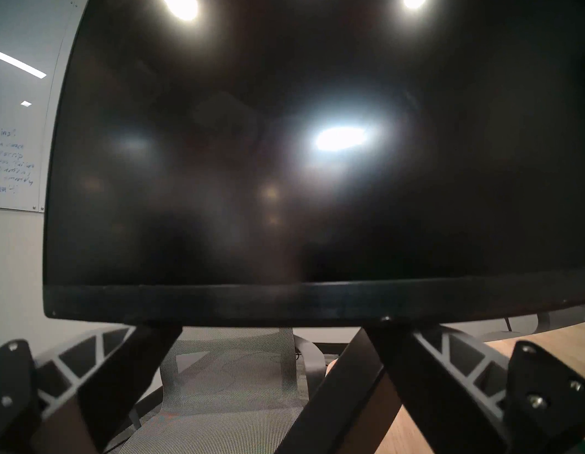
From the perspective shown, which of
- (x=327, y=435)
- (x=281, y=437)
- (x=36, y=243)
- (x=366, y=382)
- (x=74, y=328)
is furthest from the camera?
(x=74, y=328)

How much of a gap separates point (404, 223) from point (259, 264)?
4.8cm

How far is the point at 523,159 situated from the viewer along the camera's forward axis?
8.5cm

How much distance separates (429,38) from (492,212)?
0.068m

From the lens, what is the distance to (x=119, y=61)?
3.77 inches

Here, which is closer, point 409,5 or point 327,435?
point 409,5

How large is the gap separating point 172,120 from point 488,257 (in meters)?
0.117

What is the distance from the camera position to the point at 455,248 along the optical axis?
83 millimetres

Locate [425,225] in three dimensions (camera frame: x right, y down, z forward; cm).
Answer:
(4.3, -0.1, 8.5)

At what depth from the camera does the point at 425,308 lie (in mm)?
80

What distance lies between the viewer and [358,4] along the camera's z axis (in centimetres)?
9.5

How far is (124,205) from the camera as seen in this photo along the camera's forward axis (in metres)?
0.089

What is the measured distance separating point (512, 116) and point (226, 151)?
0.339ft

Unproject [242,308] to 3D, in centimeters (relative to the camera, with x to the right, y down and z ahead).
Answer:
(-1.5, 2.6, 8.3)

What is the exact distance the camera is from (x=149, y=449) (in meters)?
0.554

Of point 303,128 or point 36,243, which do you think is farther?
point 36,243

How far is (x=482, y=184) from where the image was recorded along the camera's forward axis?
0.282 feet

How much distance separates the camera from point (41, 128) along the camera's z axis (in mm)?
989

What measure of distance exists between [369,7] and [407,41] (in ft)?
0.069

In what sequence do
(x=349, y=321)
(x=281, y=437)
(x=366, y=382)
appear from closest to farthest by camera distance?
1. (x=349, y=321)
2. (x=366, y=382)
3. (x=281, y=437)

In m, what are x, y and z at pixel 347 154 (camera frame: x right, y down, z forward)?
(0.018, -0.024, 0.088)

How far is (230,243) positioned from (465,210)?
0.254 feet

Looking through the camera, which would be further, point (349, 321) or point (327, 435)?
point (327, 435)
